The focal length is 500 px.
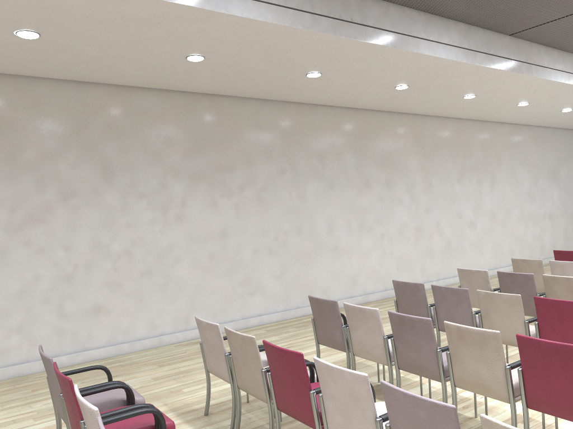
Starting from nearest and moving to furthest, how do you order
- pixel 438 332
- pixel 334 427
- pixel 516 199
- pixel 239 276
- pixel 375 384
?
pixel 334 427
pixel 375 384
pixel 438 332
pixel 239 276
pixel 516 199

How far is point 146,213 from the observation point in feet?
21.9

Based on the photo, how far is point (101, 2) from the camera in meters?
3.96

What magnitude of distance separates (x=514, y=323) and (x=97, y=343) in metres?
4.85

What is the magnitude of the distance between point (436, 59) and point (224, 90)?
289 centimetres

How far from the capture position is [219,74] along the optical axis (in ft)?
20.4

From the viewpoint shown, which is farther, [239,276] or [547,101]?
[547,101]

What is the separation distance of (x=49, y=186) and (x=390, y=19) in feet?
14.6

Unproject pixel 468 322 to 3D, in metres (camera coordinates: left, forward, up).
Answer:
(-1.83, 4.98, -1.08)

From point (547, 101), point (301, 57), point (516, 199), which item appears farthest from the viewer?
point (516, 199)

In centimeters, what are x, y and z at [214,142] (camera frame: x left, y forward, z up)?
(106, 729, 107)

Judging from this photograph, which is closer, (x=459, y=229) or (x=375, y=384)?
(x=375, y=384)

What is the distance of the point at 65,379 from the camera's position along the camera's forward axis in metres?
2.81

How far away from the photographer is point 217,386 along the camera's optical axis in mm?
5065

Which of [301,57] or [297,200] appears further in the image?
[297,200]

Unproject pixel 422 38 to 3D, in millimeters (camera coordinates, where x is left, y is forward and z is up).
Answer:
(-1591, 5818, 2075)

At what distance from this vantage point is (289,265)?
8.03 meters

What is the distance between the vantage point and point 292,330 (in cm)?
720

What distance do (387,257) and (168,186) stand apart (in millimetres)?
4465

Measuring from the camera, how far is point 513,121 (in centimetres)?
1148

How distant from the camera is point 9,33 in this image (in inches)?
177

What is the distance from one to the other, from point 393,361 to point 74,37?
4169 millimetres

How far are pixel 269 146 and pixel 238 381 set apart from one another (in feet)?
15.3
